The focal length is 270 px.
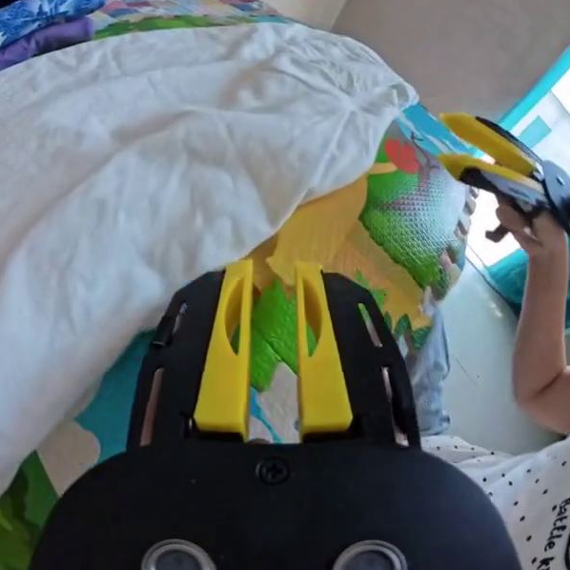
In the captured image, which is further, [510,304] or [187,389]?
[510,304]

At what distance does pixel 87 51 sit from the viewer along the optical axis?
0.30 meters

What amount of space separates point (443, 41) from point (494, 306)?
7.687ft

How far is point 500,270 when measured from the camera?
7.311ft

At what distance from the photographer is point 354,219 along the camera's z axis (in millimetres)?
376

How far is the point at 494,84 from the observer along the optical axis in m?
1.22

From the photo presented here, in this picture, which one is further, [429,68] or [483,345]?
[483,345]

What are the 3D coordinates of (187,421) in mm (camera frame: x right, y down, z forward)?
(-26, 37, 65)

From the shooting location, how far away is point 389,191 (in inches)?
17.59

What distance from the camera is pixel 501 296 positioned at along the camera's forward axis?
230.3 cm

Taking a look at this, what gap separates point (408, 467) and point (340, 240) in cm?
32.1

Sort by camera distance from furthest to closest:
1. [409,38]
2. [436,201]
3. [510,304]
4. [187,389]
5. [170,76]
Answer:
[510,304], [409,38], [436,201], [170,76], [187,389]

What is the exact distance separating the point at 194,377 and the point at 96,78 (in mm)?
489

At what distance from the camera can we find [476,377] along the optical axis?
5.473ft

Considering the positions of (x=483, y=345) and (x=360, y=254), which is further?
(x=483, y=345)

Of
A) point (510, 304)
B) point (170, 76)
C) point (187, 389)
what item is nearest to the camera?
point (187, 389)

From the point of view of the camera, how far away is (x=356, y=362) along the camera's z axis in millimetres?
78

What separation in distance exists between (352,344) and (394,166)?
0.53m

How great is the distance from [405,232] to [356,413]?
416 mm

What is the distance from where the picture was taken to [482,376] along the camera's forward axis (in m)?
1.70

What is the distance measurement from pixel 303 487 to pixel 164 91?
0.45m

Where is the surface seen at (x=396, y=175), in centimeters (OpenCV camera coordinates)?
(22.5, -21.3, 48.3)

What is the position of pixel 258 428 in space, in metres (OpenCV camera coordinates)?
(-0.025, 0.138, 0.241)
